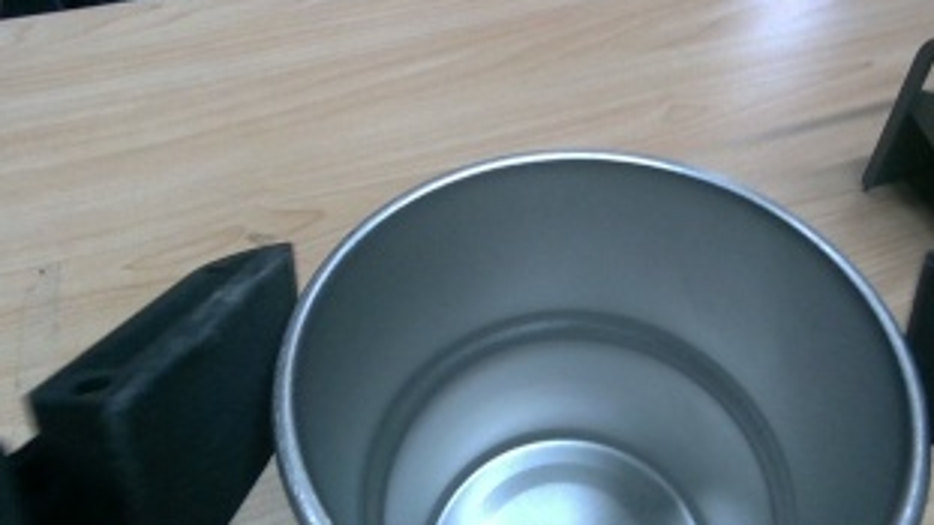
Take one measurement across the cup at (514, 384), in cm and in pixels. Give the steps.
True span ≈ 7.3 cm
Opposite edges: (274, 384), (917, 384)
Span in pixels = 917 − 274 = 643 px
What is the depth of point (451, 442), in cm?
11.0
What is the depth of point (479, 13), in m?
0.325
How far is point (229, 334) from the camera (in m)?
0.073
